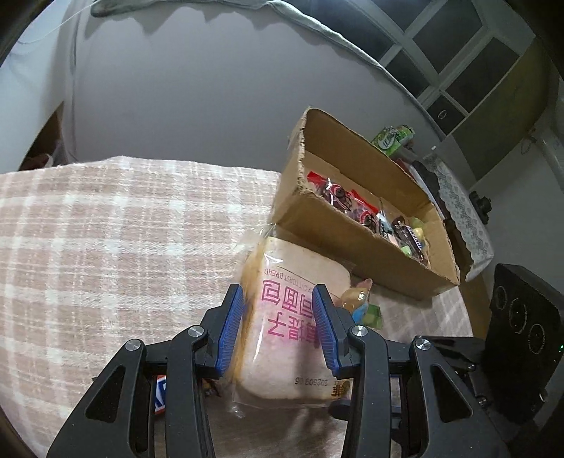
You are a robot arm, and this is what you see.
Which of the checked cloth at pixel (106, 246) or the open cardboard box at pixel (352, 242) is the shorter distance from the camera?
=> Between the checked cloth at pixel (106, 246) and the open cardboard box at pixel (352, 242), the one that comes first in depth is the checked cloth.
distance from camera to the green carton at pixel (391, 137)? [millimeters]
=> The estimated depth of the green carton at pixel (391, 137) from the camera is 728 millimeters.
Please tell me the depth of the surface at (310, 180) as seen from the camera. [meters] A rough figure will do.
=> Along the camera's viewing axis, the surface at (310, 180) is 0.21 meters out.
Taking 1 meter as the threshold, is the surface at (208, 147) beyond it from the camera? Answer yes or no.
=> no
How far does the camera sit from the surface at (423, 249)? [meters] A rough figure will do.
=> The surface at (423, 249) has a depth from the camera of 0.28 meters.
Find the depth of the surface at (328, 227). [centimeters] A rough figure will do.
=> The surface at (328, 227) is at a depth of 15 centimeters.
